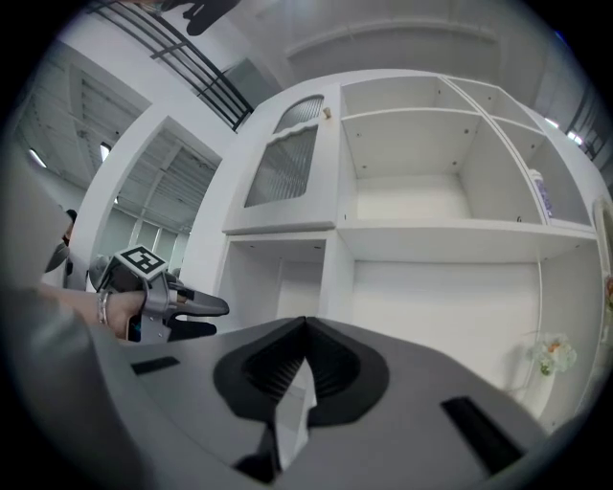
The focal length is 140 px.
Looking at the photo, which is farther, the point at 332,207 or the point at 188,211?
the point at 188,211

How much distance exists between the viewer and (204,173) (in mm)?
1860

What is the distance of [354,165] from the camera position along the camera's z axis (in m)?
0.441

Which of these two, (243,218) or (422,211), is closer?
(243,218)

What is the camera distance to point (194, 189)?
228.8 cm

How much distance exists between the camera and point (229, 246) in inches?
13.04

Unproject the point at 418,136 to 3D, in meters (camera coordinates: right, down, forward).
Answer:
(0.302, -0.297, 0.282)

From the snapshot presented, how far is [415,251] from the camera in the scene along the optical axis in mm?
260

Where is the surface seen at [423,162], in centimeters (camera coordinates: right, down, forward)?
(37.3, -26.6, 35.3)

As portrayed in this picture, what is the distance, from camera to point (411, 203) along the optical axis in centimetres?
39.8

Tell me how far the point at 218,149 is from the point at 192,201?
222.5 cm

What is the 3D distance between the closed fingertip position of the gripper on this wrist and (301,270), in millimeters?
388

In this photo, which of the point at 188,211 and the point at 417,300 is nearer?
the point at 417,300

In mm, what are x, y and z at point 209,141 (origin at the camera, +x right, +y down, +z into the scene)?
(-1062, -1110, 1169)

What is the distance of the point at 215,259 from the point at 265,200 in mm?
662

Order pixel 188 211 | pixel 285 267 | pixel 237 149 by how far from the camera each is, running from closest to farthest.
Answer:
pixel 285 267 → pixel 237 149 → pixel 188 211

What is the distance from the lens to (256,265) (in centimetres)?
41.2

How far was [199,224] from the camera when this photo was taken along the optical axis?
103.2 centimetres

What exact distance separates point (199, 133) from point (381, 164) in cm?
175.2

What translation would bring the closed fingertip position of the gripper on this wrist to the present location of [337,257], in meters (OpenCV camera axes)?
(0.054, -0.031, 0.119)

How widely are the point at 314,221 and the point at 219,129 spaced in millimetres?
1943

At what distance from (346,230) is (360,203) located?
0.305m

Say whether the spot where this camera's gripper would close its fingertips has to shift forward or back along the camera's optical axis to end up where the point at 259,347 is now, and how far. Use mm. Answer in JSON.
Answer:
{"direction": "back", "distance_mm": 45}

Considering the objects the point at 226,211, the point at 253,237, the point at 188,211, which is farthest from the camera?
the point at 188,211

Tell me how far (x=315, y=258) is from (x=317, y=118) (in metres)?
0.398

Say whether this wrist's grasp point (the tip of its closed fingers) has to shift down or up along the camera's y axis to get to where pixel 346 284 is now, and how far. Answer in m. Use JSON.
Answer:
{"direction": "down", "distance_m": 0.034}

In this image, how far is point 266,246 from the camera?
13.03 inches
